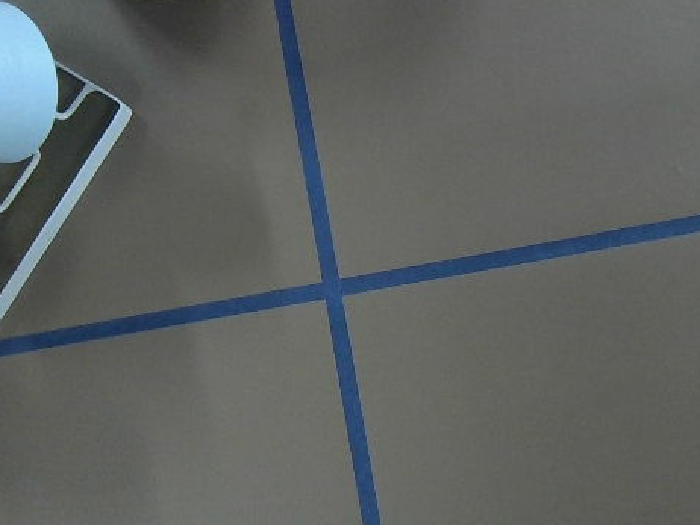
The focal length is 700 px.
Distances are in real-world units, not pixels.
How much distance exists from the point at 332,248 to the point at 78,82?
0.587 ft

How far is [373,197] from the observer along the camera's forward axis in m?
0.406

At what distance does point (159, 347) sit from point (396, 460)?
149 millimetres

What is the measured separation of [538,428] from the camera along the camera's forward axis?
15.24 inches

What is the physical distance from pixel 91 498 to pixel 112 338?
0.297 feet

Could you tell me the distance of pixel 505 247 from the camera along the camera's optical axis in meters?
0.397

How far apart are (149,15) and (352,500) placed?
0.306m

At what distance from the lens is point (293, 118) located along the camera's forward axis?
415mm

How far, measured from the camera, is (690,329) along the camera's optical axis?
38.4 cm

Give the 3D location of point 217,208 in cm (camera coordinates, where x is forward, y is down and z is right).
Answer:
(41.4, -3.2, -7.7)

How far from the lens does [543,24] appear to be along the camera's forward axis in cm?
40.6

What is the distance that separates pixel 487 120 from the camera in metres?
0.404

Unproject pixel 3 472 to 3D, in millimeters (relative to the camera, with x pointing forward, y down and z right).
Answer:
(412, 120, -196)

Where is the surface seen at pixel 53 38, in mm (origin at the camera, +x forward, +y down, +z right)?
(431, -134, -176)

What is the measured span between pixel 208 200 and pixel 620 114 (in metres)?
0.243

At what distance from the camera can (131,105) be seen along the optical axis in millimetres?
424

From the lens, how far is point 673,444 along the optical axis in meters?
0.380

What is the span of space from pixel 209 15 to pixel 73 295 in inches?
7.19
